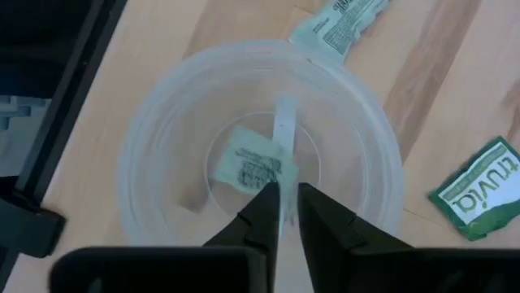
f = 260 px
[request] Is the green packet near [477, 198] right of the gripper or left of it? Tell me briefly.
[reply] Easy: right.
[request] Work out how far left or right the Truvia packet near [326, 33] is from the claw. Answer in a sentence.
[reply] It comes to 1.0 inches to the right.
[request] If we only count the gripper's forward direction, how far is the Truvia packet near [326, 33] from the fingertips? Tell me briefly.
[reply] 2.4 inches ahead.
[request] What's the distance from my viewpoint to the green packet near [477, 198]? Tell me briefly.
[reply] 5.5 inches from the camera.
